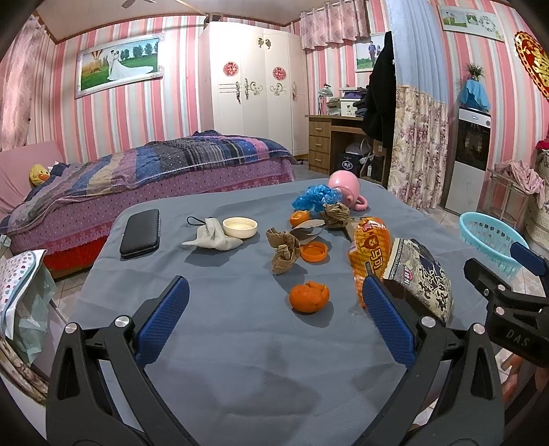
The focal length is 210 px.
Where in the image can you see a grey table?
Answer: (205, 343)
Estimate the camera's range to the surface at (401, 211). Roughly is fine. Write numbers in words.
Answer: Forty-four centimetres.
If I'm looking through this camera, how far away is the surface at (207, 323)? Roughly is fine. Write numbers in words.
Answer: Twenty-one centimetres.
